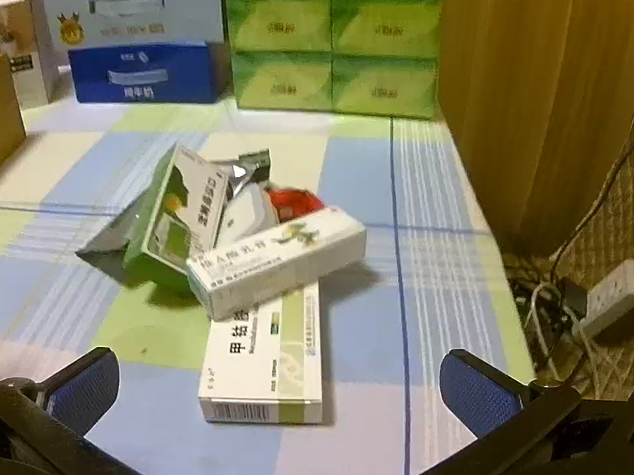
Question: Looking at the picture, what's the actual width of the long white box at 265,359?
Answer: Approximately 7.4 cm.

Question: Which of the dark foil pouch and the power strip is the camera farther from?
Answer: The power strip.

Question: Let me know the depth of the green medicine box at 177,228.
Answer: Approximately 36.3 cm.

